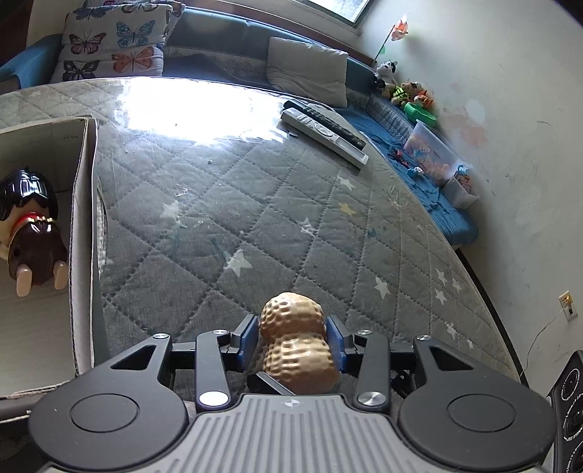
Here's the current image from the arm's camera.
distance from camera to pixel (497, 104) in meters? approx. 1.21 metres
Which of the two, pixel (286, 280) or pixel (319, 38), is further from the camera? pixel (319, 38)
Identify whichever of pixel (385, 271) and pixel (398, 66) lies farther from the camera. pixel (398, 66)
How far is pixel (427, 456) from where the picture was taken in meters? approx. 0.04 metres
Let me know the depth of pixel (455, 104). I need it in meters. approx. 1.47 metres
